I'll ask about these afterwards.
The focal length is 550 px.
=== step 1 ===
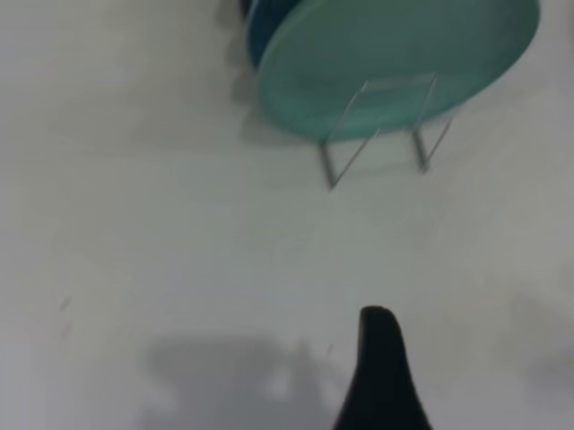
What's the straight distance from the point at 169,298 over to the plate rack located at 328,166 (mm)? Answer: 179
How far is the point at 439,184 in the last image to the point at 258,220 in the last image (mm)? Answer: 165
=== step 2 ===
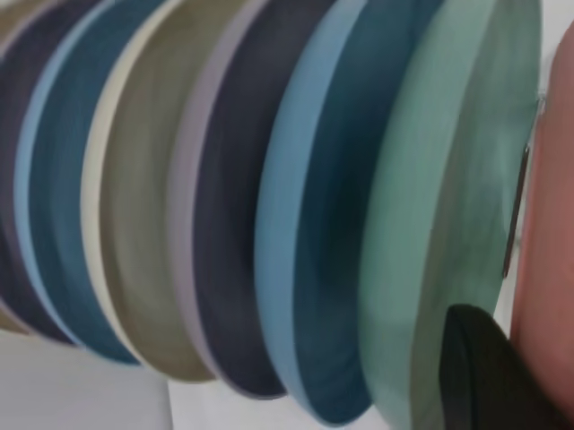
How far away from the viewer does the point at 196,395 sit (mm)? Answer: 486
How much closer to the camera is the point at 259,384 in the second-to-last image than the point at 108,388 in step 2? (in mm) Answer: 74
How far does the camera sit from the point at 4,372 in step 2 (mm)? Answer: 432
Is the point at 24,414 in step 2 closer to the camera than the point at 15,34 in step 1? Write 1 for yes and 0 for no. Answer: 1
